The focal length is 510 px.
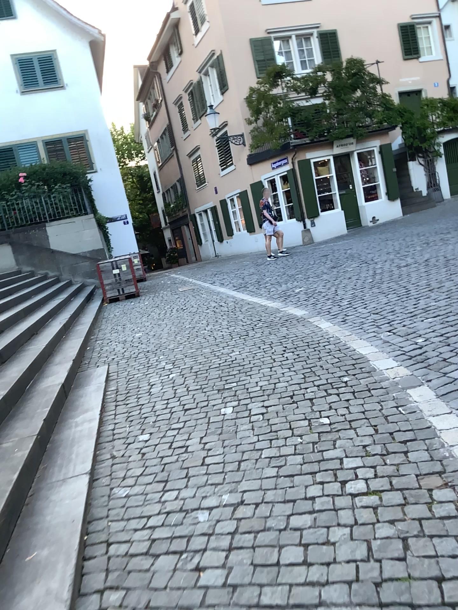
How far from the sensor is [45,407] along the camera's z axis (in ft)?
12.7

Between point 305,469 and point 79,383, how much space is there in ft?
9.23

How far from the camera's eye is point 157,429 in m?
3.40

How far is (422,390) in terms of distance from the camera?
317cm

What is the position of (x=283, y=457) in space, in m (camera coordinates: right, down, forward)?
(0.29, 0.84, 2.67)

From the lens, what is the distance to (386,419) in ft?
9.45

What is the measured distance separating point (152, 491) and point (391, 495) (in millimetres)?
1170

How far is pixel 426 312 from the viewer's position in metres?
4.82

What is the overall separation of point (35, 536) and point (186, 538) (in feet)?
2.31

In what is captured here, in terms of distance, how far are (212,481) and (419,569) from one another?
3.67 ft

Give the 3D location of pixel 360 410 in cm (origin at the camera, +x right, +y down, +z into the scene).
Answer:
(80, 68, 308)

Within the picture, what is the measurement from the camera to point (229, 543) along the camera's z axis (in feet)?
6.70

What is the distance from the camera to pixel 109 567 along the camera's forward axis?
2051 millimetres

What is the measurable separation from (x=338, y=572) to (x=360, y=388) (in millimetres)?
1758

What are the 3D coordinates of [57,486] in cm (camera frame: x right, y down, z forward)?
(-92, 102, 274)

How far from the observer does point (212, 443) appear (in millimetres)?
3014

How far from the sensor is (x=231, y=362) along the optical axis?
4629 millimetres
